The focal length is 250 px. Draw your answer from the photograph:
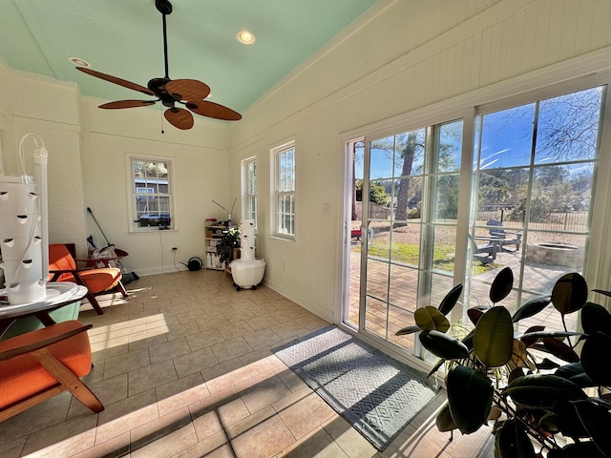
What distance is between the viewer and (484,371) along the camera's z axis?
1.01 meters

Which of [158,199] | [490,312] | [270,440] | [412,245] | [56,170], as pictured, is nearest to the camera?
[490,312]

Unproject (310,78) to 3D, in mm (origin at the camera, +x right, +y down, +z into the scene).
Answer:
(62, -1774, 2957)

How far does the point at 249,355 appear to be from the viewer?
228cm

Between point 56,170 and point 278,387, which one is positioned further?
point 56,170

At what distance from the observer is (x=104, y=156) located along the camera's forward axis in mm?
4238

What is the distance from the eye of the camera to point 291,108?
3.31 meters

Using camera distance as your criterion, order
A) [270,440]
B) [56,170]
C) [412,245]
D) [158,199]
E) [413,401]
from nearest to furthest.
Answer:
[270,440] < [413,401] < [412,245] < [56,170] < [158,199]

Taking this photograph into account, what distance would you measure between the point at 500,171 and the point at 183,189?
197 inches

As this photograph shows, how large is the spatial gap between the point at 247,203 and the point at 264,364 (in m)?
3.36

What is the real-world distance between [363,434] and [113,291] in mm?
3990

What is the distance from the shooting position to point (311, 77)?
294 centimetres

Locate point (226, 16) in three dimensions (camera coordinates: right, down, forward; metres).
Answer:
(-0.70, -1.90, 2.24)

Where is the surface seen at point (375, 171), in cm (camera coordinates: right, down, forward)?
(66, -54, 236)

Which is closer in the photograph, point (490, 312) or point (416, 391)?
point (490, 312)

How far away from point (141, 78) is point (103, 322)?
3.13 metres

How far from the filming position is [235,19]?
228 cm

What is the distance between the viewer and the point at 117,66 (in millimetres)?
3074

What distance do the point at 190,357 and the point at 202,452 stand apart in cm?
98

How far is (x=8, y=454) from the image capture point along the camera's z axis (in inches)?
54.2

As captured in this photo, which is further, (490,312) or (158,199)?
(158,199)

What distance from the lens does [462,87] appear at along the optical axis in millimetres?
1732

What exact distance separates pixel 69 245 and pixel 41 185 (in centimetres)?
248
